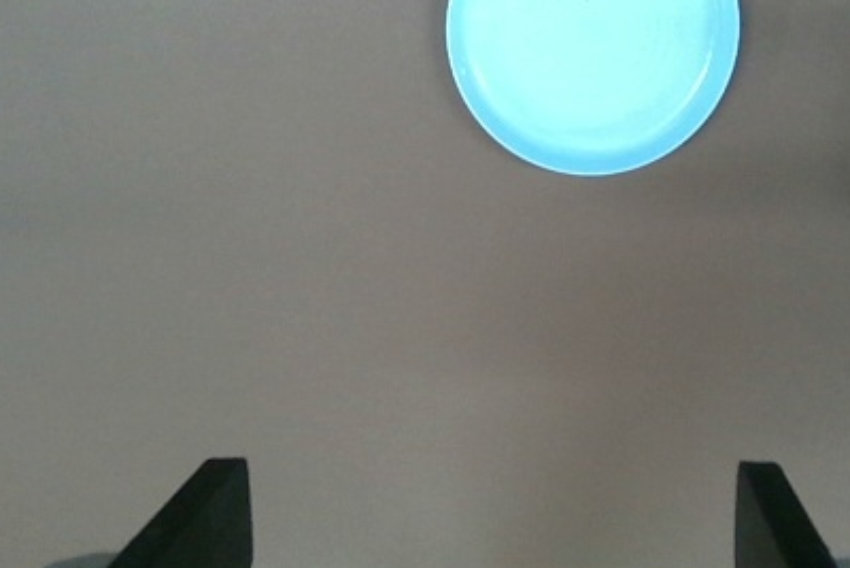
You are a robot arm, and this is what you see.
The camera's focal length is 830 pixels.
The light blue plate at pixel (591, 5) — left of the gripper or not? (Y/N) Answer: N
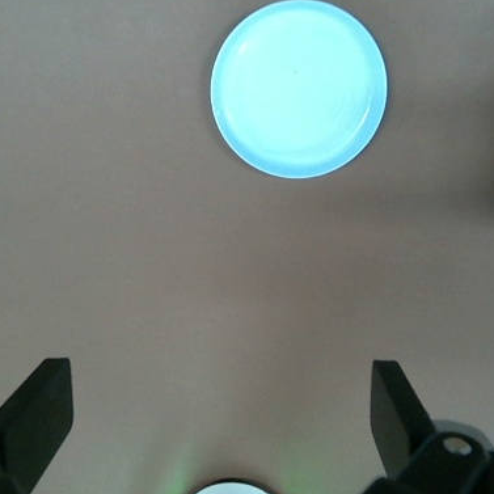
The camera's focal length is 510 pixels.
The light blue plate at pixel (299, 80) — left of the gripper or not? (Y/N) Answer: N
